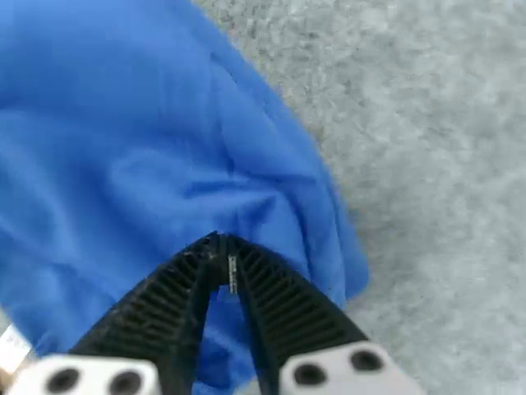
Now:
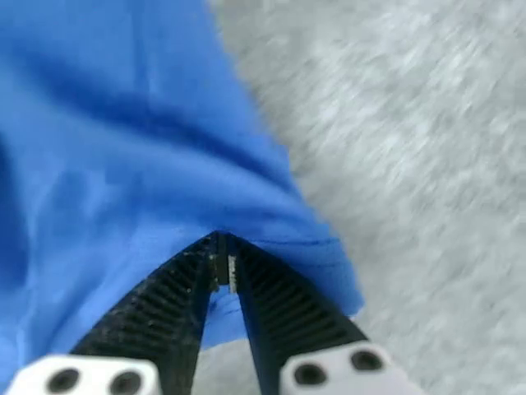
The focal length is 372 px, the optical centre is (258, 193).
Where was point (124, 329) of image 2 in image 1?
on the gripper
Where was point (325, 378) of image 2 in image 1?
on the gripper
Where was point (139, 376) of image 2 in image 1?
on the gripper
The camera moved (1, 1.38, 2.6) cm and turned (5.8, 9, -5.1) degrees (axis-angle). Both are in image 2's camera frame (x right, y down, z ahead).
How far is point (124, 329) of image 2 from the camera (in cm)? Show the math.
In image 1: it moves with the camera, so can't triangulate
Depth ≈ 8.4 cm
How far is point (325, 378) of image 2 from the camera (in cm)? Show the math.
In image 1: it moves with the camera, so can't triangulate
Depth ≈ 7.7 cm
